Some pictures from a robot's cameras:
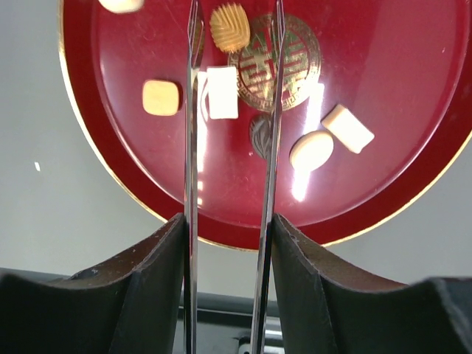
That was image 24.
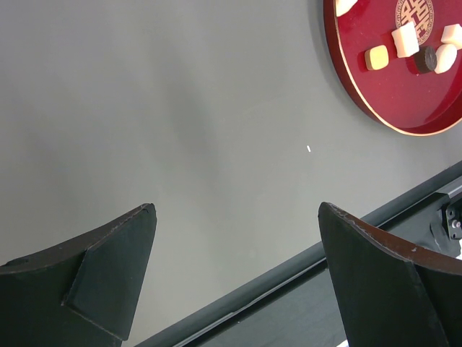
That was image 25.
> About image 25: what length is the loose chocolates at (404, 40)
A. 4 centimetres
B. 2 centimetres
A
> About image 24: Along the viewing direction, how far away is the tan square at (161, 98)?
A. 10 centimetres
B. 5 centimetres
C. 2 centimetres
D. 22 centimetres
D
